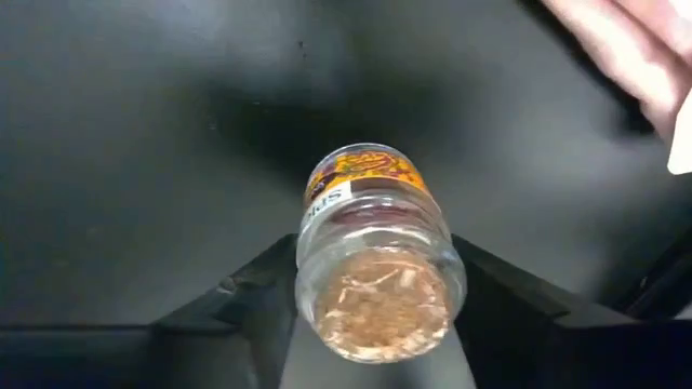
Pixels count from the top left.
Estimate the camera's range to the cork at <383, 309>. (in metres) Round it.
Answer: 0.08 metres
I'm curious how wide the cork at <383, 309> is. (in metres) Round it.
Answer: 0.03 metres
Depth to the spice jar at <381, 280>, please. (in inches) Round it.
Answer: 3 inches
